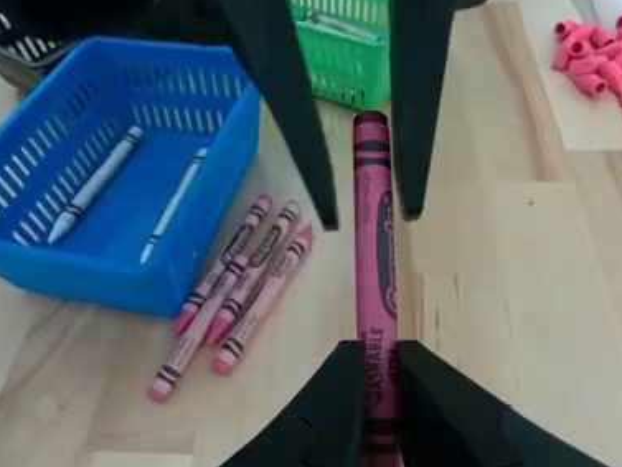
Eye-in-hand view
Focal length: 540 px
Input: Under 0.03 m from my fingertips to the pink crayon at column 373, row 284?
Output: Yes
